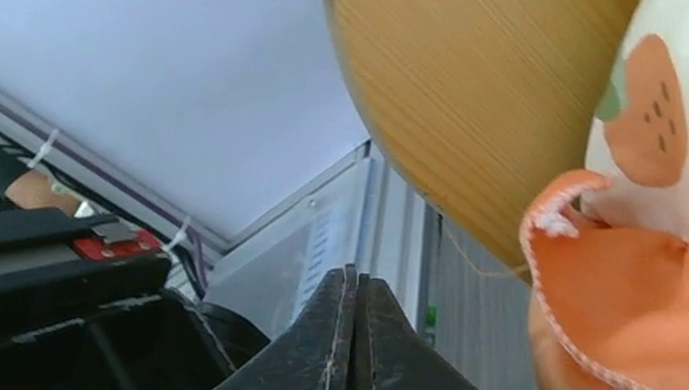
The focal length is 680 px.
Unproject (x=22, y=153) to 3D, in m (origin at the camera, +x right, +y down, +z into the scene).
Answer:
(-0.287, -0.037, 0.618)

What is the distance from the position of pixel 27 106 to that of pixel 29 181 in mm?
85

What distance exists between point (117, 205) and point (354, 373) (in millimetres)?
598

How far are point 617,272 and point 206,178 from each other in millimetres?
532

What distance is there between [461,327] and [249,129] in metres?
0.31

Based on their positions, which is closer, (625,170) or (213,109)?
(625,170)

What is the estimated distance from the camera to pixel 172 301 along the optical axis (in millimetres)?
159

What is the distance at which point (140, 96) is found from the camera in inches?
23.21

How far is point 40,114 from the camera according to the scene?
2.017 ft

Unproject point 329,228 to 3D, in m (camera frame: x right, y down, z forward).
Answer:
(-0.012, 0.028, 0.552)

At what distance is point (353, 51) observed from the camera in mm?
182

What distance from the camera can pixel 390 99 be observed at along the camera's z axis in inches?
7.45

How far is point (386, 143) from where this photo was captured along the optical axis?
192 millimetres

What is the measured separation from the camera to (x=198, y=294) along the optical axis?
675mm

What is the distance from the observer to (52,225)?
147 mm

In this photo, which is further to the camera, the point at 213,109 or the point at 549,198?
the point at 213,109

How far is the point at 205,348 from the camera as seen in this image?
0.511 feet

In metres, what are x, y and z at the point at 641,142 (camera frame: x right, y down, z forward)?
(0.076, -0.013, 0.171)

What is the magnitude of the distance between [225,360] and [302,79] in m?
0.42

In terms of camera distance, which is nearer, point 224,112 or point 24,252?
point 24,252

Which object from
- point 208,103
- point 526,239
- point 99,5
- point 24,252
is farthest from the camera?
point 208,103

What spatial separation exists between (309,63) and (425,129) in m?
0.36

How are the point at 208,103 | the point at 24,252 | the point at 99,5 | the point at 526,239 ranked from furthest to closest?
1. the point at 208,103
2. the point at 99,5
3. the point at 526,239
4. the point at 24,252
